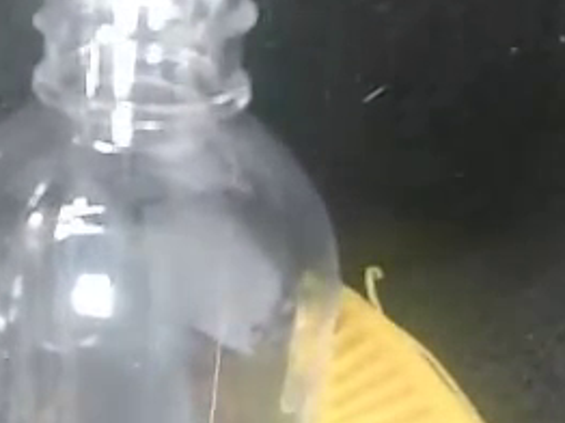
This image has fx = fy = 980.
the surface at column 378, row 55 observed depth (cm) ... 12.0
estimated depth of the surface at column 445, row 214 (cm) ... 13.2
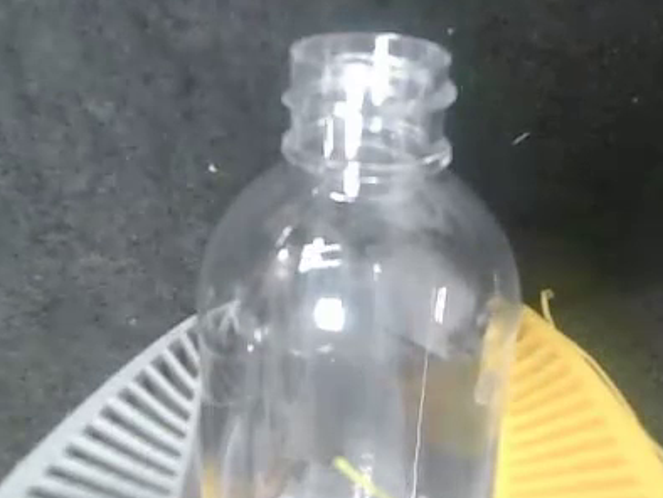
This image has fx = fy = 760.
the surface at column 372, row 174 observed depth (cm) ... 9.3
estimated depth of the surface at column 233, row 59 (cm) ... 10.8
